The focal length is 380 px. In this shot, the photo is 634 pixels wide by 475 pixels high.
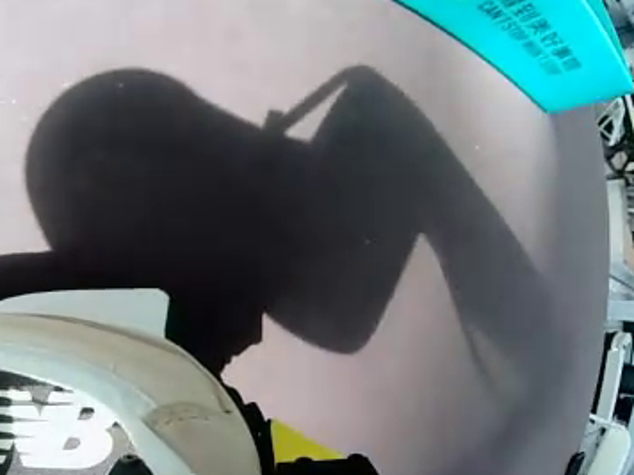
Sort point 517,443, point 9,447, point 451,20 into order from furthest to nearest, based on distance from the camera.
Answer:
point 517,443, point 451,20, point 9,447

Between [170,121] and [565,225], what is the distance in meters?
0.45

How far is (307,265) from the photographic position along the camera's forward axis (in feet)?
0.68

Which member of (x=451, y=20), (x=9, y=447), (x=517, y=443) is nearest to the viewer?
(x=9, y=447)

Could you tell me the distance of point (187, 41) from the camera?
0.18m

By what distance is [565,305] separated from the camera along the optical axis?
397 mm

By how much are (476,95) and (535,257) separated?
171 millimetres

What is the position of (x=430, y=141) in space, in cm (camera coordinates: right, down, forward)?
(8.7, -7.3, 27.0)

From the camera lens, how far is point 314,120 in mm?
218

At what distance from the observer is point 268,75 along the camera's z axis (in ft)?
0.67

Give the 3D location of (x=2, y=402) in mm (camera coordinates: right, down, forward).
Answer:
(-133, 69, 107)

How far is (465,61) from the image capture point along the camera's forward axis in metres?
0.31

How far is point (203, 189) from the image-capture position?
7.13 inches

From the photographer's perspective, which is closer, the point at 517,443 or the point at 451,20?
the point at 451,20

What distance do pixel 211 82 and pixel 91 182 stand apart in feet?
0.27

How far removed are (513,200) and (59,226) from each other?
1.189 ft

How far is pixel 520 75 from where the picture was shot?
340mm

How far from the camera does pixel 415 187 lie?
0.26 m

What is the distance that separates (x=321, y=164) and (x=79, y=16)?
16.5cm

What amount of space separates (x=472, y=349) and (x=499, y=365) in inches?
2.13

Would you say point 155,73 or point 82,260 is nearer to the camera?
point 82,260

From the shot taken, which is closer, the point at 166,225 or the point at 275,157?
the point at 166,225

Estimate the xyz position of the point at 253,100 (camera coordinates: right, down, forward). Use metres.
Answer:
(-0.032, -0.077, 0.199)
